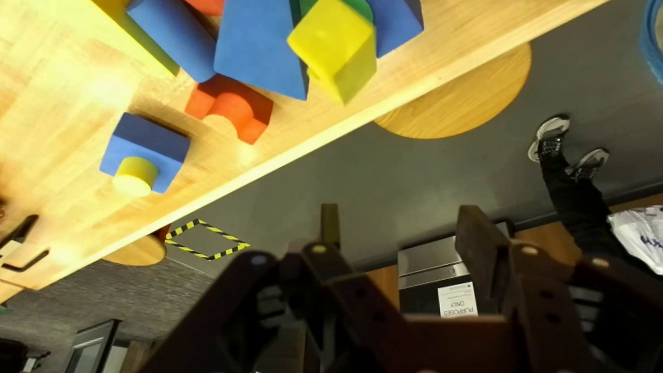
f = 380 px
dist the spot at pixel (144, 135) to the spot at pixel (76, 67)? Measure in cm. -> 8.6 cm.
how far away is the spot at pixel (144, 135) from the camera in this shot
Measure in cm. -> 40.5 cm.
Determine whether the spot at pixel (182, 176) is positioned at a distance of less than 20 cm from the camera. -> No.
Of the spot at pixel (609, 150) and the spot at pixel (476, 270), which has the smaller depth? -> The spot at pixel (476, 270).
